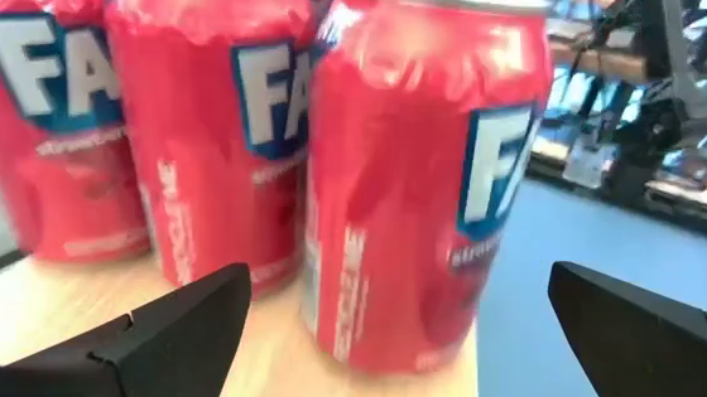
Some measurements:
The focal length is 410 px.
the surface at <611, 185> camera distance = 57 centimeters
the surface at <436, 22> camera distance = 12 centimeters
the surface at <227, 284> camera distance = 9 centimeters
